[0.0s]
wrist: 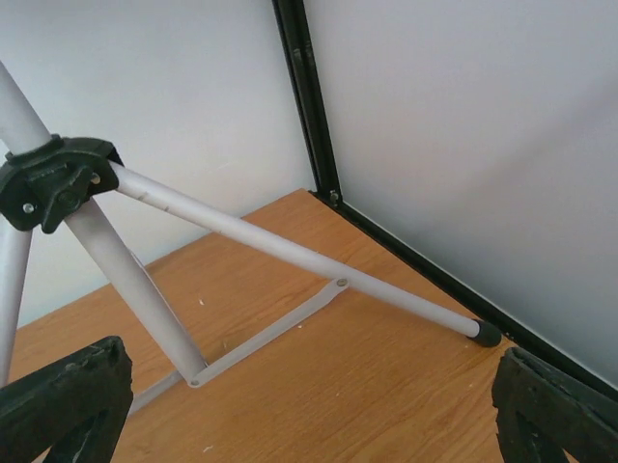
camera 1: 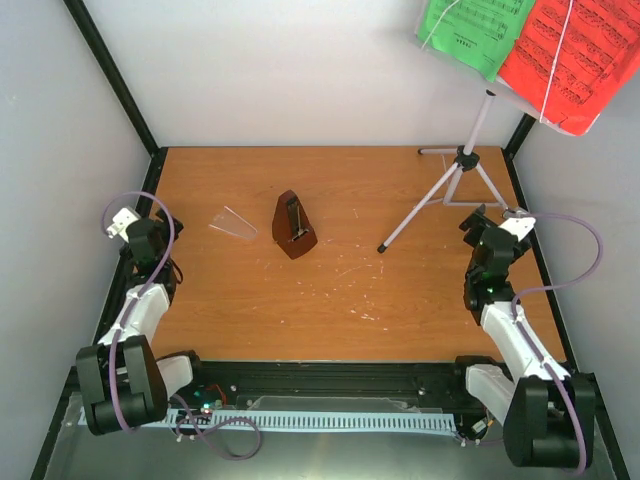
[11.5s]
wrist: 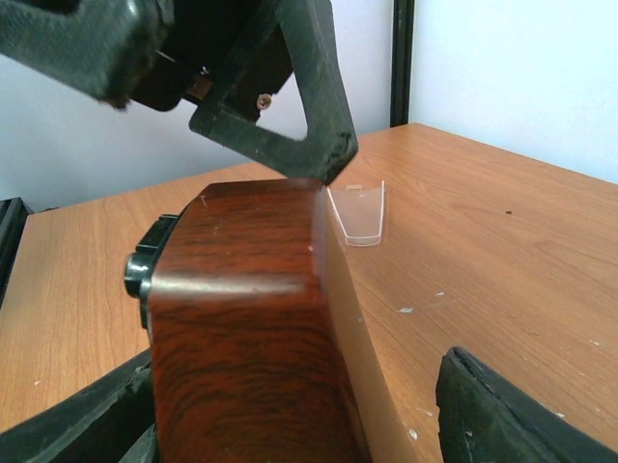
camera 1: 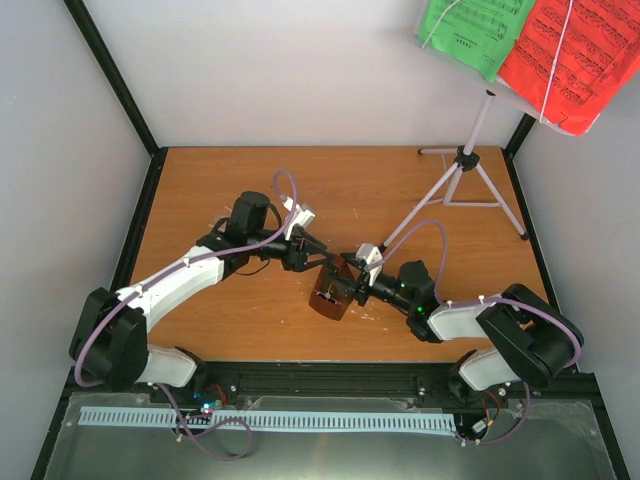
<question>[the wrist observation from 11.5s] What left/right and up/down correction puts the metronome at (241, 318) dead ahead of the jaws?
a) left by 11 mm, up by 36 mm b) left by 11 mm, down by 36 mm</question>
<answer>a</answer>
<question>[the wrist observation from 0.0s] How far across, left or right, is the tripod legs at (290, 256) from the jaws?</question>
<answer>Left by 14 mm.</answer>
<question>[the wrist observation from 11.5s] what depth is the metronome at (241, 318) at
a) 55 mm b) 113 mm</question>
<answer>a</answer>
